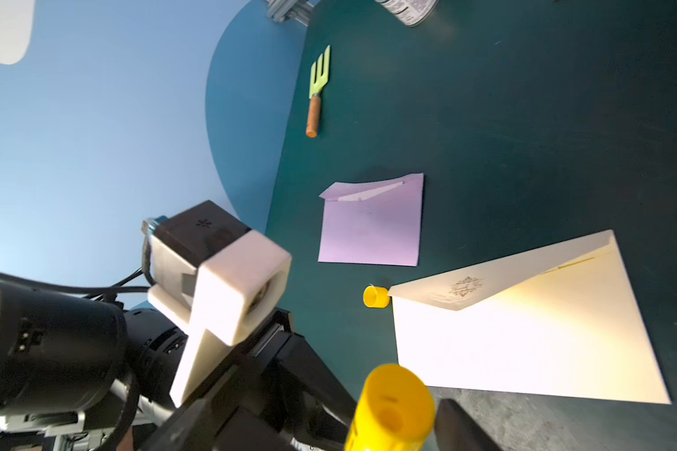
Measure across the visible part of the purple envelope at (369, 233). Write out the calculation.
Real size ≈ 11.3 cm
Opposite edges: (368, 263), (371, 182)
Apparent size = sqrt((371 - 368)^2 + (263 - 182)^2) = 81 px
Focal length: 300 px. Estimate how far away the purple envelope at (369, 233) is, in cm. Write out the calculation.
Depth = focal length * real size / apparent size = 300 * 11.3 / 81 = 41.9 cm
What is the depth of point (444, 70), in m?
0.37
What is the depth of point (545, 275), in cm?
25.5
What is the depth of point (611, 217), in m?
0.23
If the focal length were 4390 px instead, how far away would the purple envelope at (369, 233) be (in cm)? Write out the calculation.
Depth = focal length * real size / apparent size = 4390 * 11.3 / 81 = 612.4 cm
